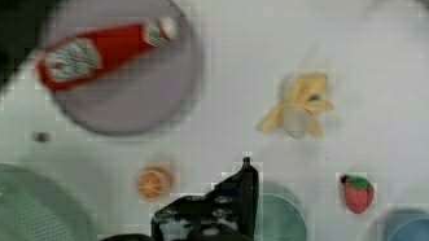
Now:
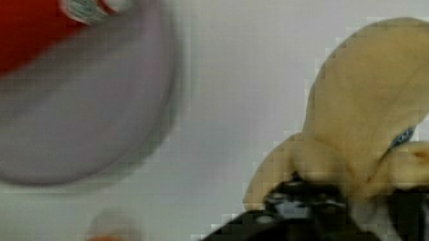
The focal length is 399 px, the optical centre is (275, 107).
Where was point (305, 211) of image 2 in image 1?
on the gripper
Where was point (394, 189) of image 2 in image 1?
moved
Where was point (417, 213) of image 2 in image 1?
on the gripper
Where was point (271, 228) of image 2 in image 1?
on the gripper
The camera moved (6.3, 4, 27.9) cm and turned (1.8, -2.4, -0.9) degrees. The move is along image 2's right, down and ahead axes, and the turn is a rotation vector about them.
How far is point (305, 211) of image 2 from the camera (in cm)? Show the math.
Match in image 1: it moves with the camera, so can't triangulate
Depth by eye ≈ 11.4 cm
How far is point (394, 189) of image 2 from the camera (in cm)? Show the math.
Match in image 1: it moved, so can't triangulate
Depth by eye ≈ 14.7 cm
